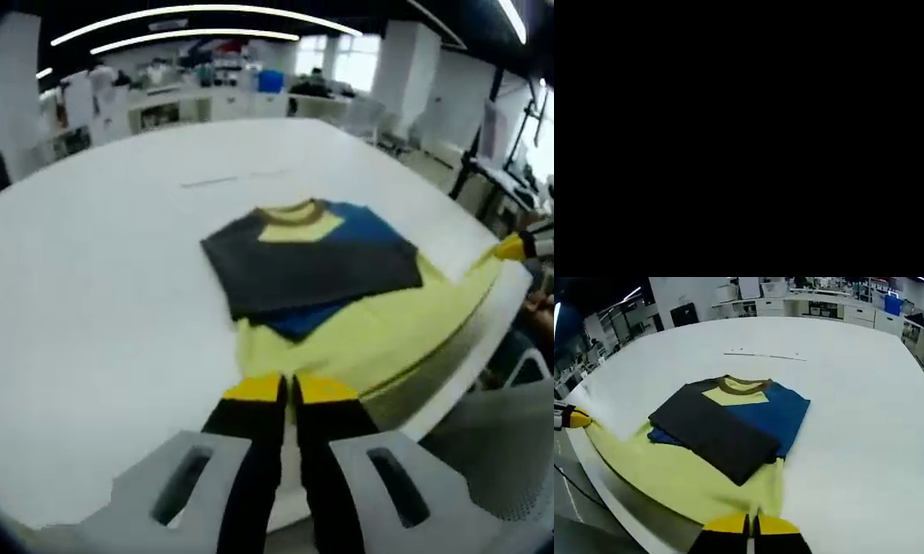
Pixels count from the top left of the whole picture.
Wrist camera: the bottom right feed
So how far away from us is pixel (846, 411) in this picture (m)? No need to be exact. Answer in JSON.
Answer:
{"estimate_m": 0.31}
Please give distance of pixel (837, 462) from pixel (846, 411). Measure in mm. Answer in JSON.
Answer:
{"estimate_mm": 126}
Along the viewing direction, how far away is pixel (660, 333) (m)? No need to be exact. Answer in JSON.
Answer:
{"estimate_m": 1.43}
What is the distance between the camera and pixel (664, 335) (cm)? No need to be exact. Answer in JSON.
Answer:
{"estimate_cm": 124}
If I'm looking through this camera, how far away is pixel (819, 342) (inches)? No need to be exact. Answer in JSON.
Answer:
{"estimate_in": 23}
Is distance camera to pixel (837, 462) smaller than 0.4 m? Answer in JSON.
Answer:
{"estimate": true}
